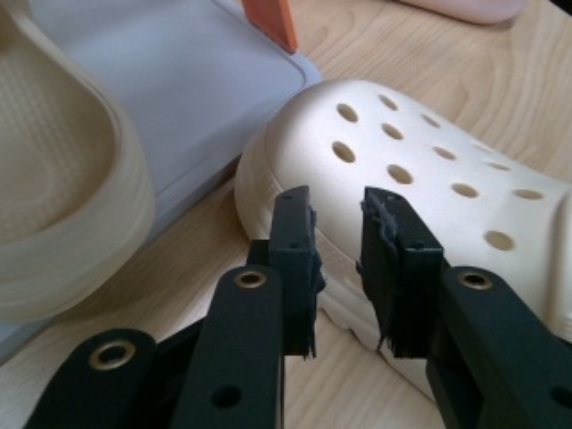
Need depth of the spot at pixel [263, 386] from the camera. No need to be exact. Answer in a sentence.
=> The camera is 51 millimeters from the spot at pixel [263, 386].
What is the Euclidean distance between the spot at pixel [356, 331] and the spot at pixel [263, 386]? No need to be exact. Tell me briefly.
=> Roughly 130 millimeters in a straight line.
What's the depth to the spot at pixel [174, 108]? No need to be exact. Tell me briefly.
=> Roughly 202 millimeters.
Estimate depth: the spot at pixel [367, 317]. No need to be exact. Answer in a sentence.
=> It's 159 millimeters away.
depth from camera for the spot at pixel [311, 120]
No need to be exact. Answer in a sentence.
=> That's 146 millimeters.
